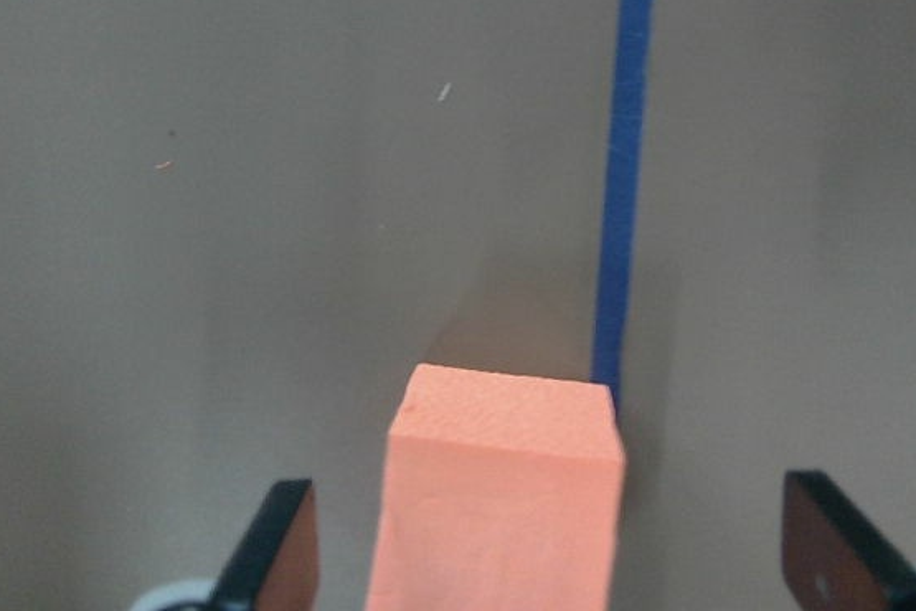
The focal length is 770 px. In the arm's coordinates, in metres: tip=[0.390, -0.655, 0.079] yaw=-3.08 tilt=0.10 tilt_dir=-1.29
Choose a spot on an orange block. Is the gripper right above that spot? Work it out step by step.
Orange block: pixel (504, 466)
Spot straight below the gripper: (540, 469)
Error right in the picture ≈ -0.009 m
Error up in the picture ≈ 0.001 m
Picture right, in the arm's axes = (cos(yaw), sin(yaw)) = (cos(-3.08), sin(-3.08)) = (-0.998, -0.062)
Picture up, in the arm's axes = (-sin(yaw), cos(yaw)) = (0.062, -0.998)
Move = error right × picture right + error up × picture up = -0.009 × (-0.998, -0.062) + 0.001 × (0.062, -0.998) = (0.009, 0.000) m
Target = tip + move = (0.390, -0.655) + (0.009, 0.000) = (0.399, -0.655) m
Length of the move = √(0.009² + 0.000²) = 0.009 m
Lined up (within 0.02 m)? 0.009 < 0.02, so yes
